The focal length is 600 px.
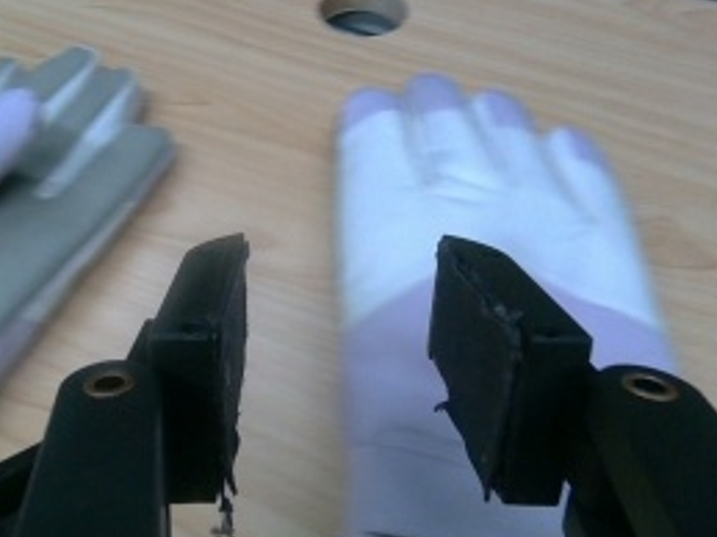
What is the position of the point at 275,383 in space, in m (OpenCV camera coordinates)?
(-0.030, 0.041, 0.212)

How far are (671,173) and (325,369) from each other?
0.181m

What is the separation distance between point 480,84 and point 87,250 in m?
0.204

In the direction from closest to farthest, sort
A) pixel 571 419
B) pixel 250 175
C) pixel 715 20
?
pixel 571 419
pixel 250 175
pixel 715 20

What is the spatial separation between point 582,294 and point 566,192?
4.1 cm

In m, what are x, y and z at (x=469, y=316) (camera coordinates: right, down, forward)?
(0.015, 0.007, 0.087)

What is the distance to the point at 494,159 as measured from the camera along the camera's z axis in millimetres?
227

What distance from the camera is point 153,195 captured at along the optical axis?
25.3 cm

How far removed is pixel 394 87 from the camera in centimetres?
30.2

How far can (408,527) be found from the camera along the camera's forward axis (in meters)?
0.150

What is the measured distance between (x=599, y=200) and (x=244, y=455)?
153 mm

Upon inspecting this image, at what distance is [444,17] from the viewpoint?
1.105ft

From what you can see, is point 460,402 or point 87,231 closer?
point 460,402

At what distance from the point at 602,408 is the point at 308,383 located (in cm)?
15.3

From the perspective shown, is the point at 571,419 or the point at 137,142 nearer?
the point at 571,419

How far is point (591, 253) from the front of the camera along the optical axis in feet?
0.700

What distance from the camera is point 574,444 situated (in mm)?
77

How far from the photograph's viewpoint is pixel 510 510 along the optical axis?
15.6 cm

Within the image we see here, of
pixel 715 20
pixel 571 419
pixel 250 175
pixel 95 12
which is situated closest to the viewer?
pixel 571 419

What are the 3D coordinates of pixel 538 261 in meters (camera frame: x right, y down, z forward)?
(0.059, -0.002, 0.209)

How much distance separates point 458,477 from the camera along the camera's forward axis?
0.159 m

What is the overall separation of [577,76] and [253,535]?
26.3cm

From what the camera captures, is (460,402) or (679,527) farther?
(460,402)
